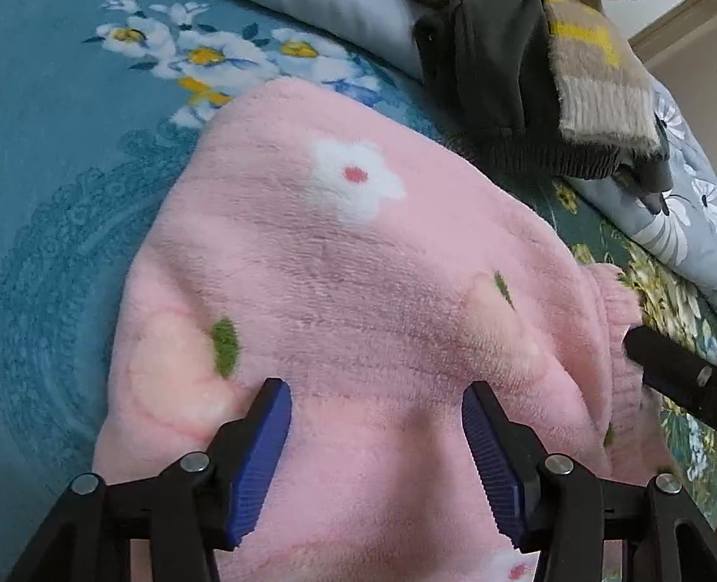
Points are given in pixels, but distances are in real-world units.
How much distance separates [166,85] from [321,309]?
19.3cm

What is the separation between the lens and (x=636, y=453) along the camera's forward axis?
145mm

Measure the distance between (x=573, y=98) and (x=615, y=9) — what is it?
160.1 cm

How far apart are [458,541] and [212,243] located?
124 millimetres

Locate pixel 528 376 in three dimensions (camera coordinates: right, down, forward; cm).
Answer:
(6.1, 3.1, 13.0)

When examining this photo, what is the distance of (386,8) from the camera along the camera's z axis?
0.260 m

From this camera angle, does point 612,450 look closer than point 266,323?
No

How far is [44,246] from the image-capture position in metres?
0.143

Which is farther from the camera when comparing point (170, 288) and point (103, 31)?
point (103, 31)

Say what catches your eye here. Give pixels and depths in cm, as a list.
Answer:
- pink fleece garment (366,320): 11.8 cm

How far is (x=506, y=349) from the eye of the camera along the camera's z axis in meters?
0.126

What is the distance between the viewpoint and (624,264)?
0.383 metres

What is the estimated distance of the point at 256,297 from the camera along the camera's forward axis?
11.3 centimetres

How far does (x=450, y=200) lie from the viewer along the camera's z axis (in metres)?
0.138

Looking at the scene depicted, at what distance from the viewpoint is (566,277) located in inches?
6.09

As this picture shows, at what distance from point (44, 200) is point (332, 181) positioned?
0.513ft

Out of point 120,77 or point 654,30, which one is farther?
point 654,30

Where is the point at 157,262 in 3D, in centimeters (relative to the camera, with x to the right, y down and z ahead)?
(-6.4, -0.9, 11.2)
